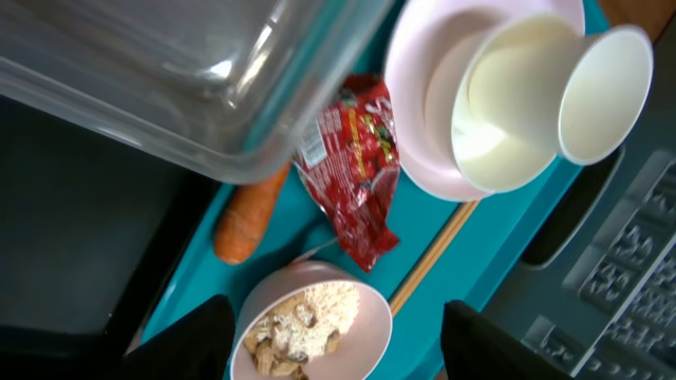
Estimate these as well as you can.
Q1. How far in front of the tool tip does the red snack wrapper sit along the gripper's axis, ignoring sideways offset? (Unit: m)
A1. 0.143 m

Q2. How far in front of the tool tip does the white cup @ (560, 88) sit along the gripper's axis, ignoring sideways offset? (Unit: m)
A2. 0.115 m

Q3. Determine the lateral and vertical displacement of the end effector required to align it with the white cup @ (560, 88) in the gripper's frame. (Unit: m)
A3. right by 0.118 m / up by 0.042 m

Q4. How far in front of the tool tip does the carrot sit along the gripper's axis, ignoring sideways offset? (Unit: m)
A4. 0.106 m

